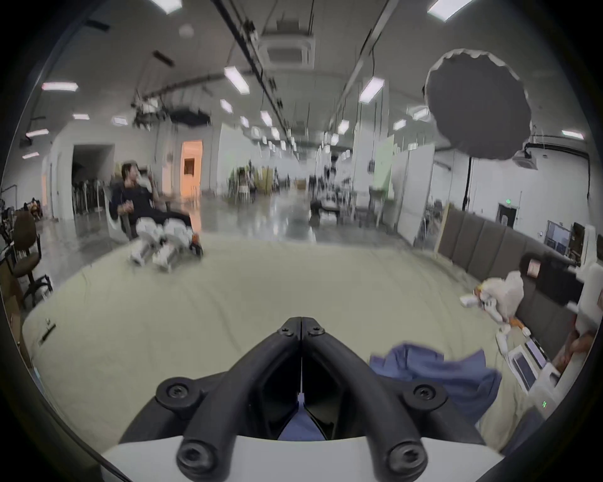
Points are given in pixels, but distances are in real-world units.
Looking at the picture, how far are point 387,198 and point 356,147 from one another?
2.743 metres

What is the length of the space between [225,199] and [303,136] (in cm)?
408.0

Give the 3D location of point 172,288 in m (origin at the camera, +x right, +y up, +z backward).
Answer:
(-0.414, -0.151, -0.462)

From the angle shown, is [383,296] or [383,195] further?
[383,195]

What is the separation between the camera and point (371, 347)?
35.2 cm

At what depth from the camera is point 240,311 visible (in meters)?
0.433

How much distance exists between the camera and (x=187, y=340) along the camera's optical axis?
0.994ft

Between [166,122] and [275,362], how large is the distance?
27.270 ft

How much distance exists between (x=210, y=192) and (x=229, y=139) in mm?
2210

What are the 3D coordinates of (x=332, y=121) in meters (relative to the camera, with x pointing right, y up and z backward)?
(1.274, 5.018, -6.307)

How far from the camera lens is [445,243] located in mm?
968

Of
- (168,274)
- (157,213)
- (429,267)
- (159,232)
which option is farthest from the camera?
(157,213)

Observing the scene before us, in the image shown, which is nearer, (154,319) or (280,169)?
(154,319)

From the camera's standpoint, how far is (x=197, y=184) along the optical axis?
591.5cm

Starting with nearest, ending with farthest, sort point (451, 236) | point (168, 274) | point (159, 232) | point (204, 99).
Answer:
point (168, 274) → point (159, 232) → point (451, 236) → point (204, 99)

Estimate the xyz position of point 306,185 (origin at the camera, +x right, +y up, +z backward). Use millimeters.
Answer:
(196, 2322, -7184)

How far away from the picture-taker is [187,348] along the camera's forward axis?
11.21 inches

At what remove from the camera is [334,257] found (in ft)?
2.760

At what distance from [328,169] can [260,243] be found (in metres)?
3.401

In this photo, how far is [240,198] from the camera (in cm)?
525.5

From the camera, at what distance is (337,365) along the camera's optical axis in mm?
63

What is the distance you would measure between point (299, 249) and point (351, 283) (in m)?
0.357

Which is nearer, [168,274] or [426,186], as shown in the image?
[168,274]
